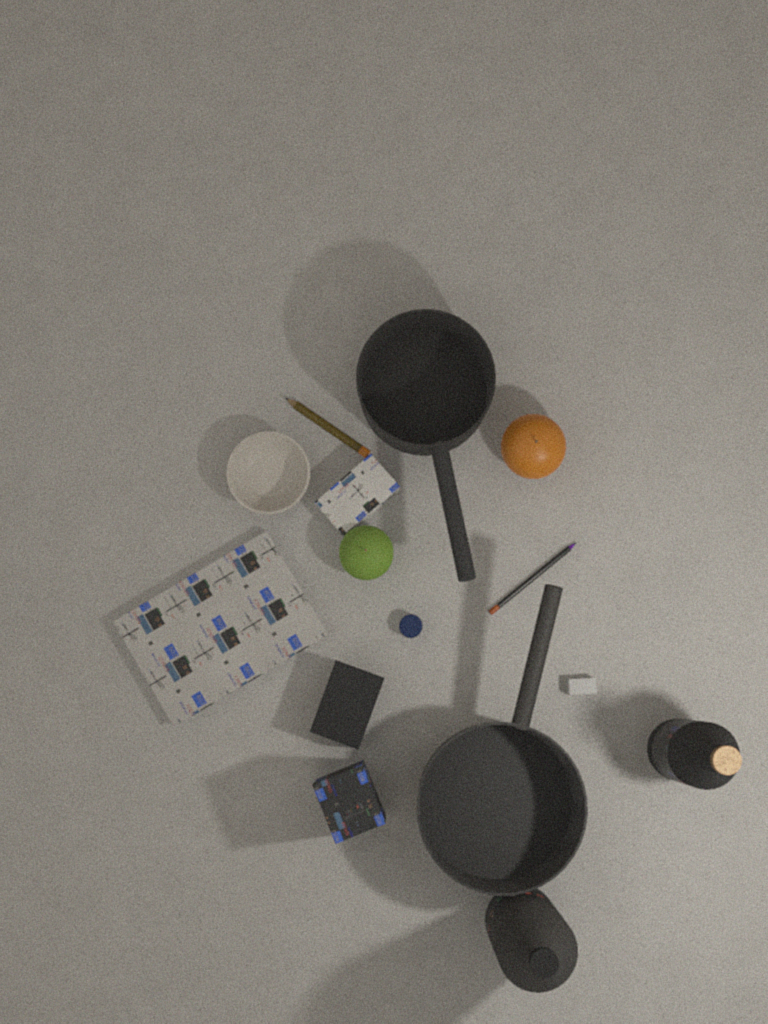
Depth estimate for the cylinder at (410, 626), please. 6.6 ft
camera to the pot at (429, 399) distance pls 6.8 ft
Calculate the distance from pixel (523, 814) to the pot at (429, 399). 1.7 ft
